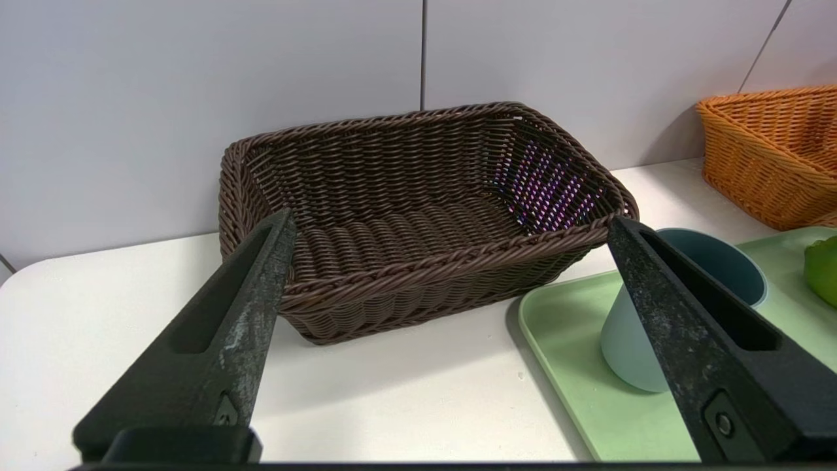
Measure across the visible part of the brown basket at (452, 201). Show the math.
Actual size ≈ 18.8 cm
Edges: (405, 115), (446, 315)
Apparent size = sqrt((446 - 405)^2 + (315 - 115)^2) = 204 px
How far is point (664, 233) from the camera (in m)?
0.28
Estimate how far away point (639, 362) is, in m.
0.29
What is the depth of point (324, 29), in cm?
33.4
